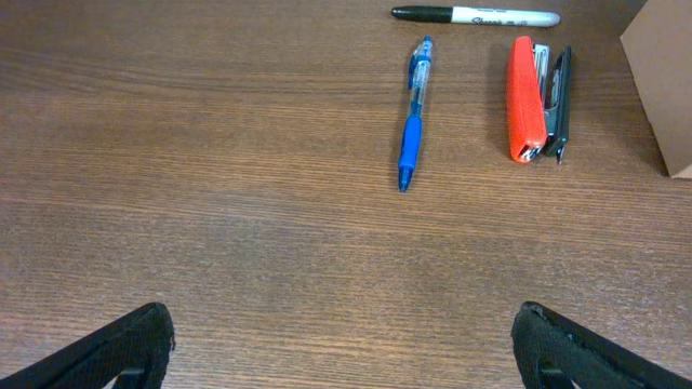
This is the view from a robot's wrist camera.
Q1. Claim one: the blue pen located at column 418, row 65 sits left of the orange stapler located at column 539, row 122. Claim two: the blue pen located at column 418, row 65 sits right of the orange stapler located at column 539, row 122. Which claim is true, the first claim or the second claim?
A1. the first claim

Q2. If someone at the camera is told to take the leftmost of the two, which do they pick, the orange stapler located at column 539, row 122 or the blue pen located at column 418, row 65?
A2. the blue pen

